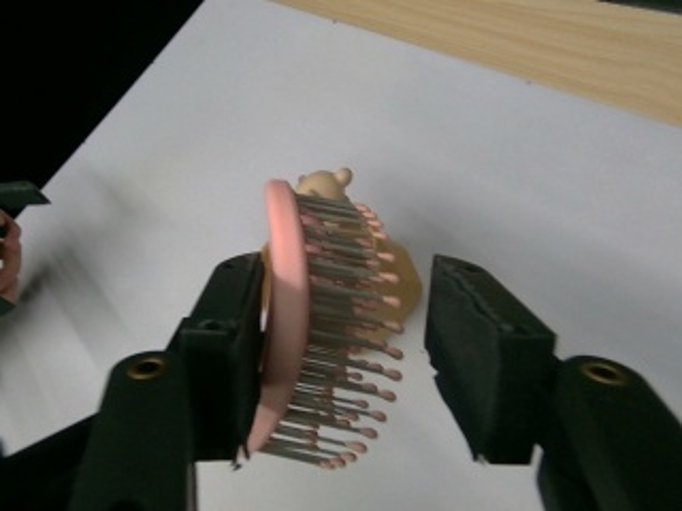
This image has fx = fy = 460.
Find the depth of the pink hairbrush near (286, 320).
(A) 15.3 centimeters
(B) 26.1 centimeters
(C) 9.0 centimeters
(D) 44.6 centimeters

(C) 9.0 centimeters

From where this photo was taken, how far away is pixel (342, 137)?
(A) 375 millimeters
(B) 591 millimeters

(A) 375 millimeters

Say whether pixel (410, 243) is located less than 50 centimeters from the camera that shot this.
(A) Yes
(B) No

(A) Yes

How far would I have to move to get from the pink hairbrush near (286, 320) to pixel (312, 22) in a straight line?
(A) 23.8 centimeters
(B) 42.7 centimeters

(B) 42.7 centimeters

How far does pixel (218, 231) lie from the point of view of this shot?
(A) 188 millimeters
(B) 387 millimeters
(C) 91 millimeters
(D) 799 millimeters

(B) 387 millimeters

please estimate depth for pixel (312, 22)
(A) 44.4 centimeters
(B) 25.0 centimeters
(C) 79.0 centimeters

(A) 44.4 centimeters

